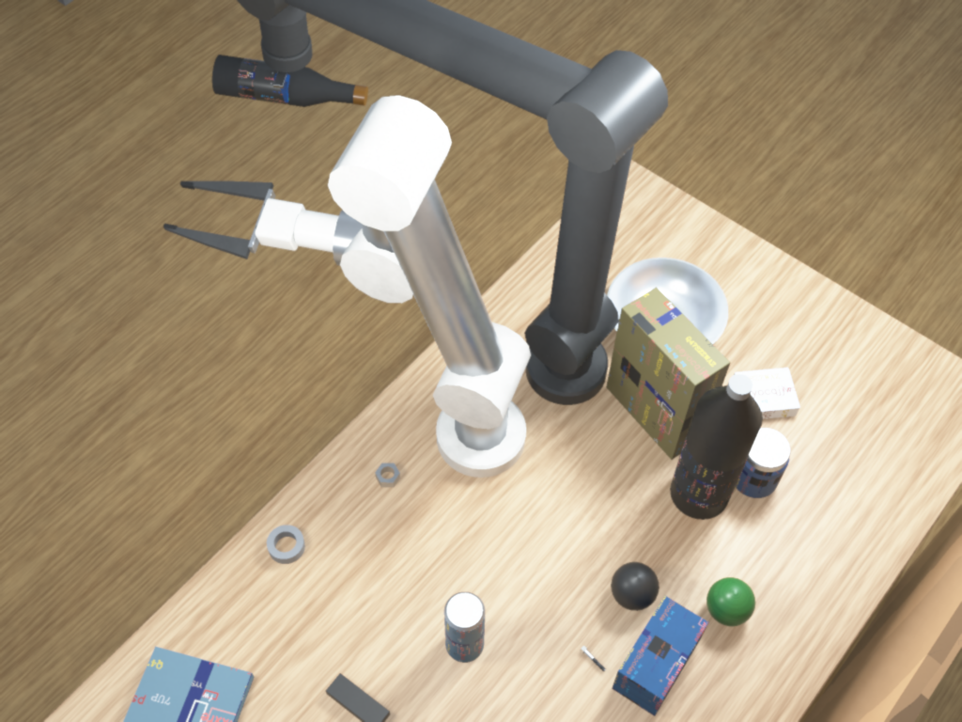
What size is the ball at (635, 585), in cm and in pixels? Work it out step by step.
Actual size ≈ 6.5 cm
Opposite edges: (635, 562), (635, 610)
Size in pixels = 610 - 562 = 48 px
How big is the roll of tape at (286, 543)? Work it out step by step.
Actual size ≈ 5.1 cm
Opposite edges: (268, 550), (302, 538)
Size in pixels = √((302 - 268)² + (550 - 538)²) = 36 px
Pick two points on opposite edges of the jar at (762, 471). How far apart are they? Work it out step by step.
Actual size ≈ 10.5 cm
Opposite edges: (752, 496), (779, 433)
Size in pixels = √((779 - 752)² + (496 - 433)²) = 69 px
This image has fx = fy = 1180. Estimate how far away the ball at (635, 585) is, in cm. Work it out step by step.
Distance from the camera = focal length × actual size / size in pixels = 1180 × 6.5 / 48 = 159.8 cm
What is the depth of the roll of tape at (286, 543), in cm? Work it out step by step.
Distance from the camera = focal length × actual size / size in pixels = 1180 × 5.1 / 36 = 167.2 cm
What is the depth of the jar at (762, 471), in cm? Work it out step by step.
Distance from the camera = focal length × actual size / size in pixels = 1180 × 10.5 / 69 = 179.6 cm
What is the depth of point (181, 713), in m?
1.549
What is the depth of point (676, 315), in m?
1.653
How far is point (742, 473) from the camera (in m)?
1.705
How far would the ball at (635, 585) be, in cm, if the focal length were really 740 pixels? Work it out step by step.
Distance from the camera = focal length × actual size / size in pixels = 740 × 6.5 / 48 = 100.2 cm
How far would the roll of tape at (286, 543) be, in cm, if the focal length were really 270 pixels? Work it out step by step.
Distance from the camera = focal length × actual size / size in pixels = 270 × 5.1 / 36 = 38.2 cm
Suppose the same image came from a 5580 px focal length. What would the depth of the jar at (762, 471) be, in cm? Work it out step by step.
Distance from the camera = focal length × actual size / size in pixels = 5580 × 10.5 / 69 = 849.1 cm
